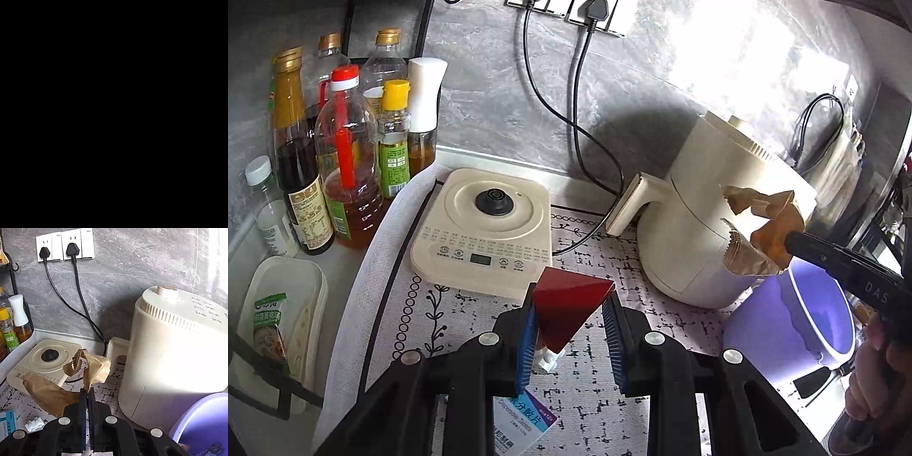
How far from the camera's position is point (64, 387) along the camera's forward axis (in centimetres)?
36.4

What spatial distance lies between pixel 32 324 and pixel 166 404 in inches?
19.32

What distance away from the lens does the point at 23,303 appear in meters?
0.416

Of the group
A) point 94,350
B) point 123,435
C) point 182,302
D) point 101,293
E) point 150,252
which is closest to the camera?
point 123,435

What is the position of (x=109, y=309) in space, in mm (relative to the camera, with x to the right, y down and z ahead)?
(-11, -91, 410)

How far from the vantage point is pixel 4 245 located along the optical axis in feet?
1.060

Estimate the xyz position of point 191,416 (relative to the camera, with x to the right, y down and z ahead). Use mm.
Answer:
(99, 86, 143)

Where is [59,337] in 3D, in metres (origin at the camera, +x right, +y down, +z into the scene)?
(-0.192, -0.017, 0.490)

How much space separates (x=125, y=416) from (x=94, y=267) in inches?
14.93

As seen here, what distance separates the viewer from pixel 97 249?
12.56 inches

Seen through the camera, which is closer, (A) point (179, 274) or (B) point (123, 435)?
(B) point (123, 435)

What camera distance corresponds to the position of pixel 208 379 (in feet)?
0.544

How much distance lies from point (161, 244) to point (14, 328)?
1.661 ft

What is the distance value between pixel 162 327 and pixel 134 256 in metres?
0.239

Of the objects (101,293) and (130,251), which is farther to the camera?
(101,293)

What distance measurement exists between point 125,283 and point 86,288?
0.365 feet

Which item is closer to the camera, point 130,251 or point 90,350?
point 130,251

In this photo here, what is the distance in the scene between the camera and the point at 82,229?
28.6 cm

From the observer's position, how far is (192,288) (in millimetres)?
322

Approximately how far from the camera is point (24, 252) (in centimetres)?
34.1

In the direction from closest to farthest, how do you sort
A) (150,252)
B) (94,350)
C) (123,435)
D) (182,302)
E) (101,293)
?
(123,435)
(182,302)
(150,252)
(101,293)
(94,350)

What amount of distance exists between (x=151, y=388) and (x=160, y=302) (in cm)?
12.8

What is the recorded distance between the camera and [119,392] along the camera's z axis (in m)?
0.324
